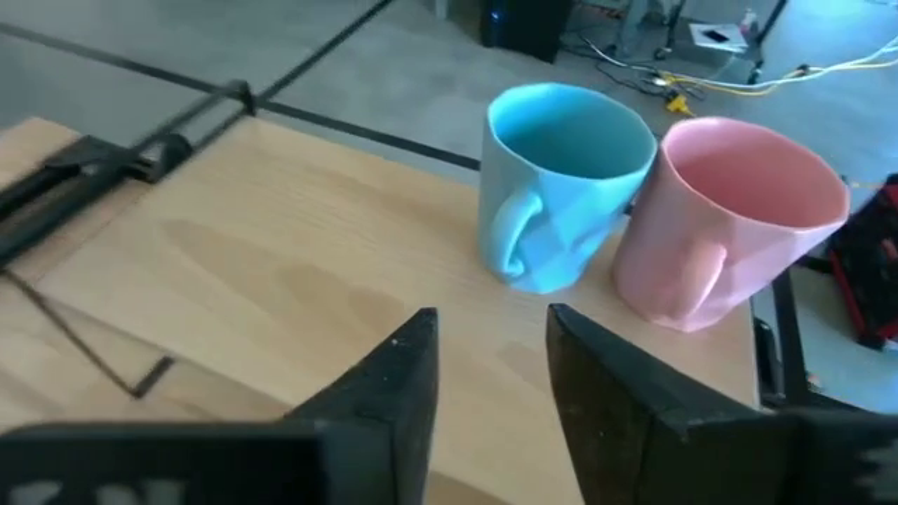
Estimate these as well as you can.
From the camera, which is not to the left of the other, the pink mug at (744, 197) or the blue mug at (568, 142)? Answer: the pink mug
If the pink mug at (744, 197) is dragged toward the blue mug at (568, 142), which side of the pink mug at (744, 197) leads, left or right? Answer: left
